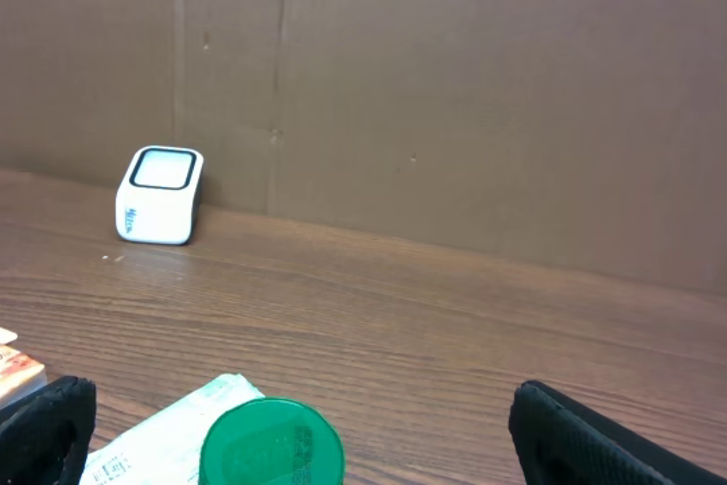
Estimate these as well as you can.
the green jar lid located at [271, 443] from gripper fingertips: 123 mm
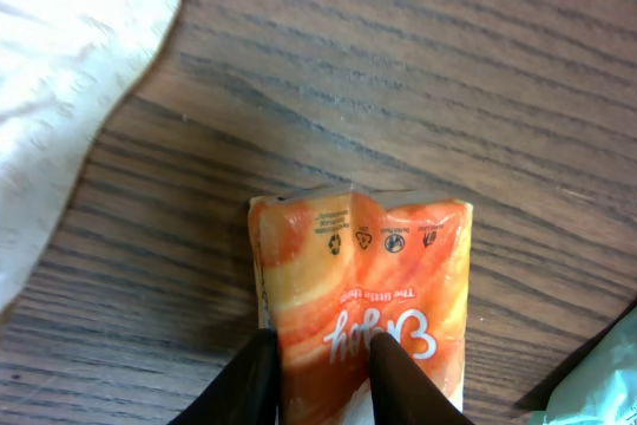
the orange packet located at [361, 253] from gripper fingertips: 27 mm
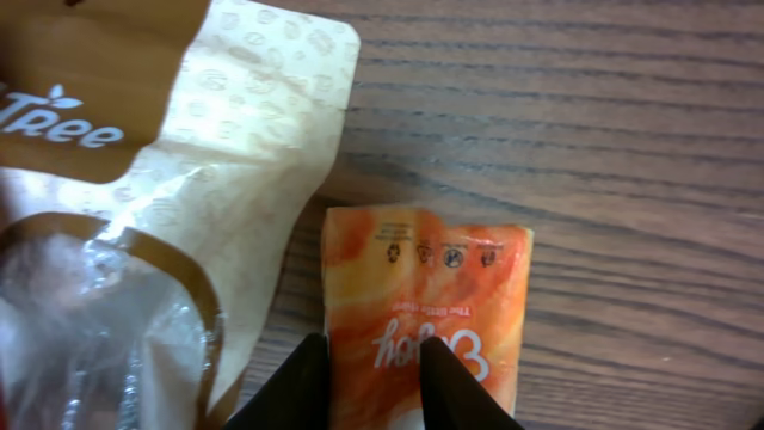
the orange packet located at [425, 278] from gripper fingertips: 23 mm
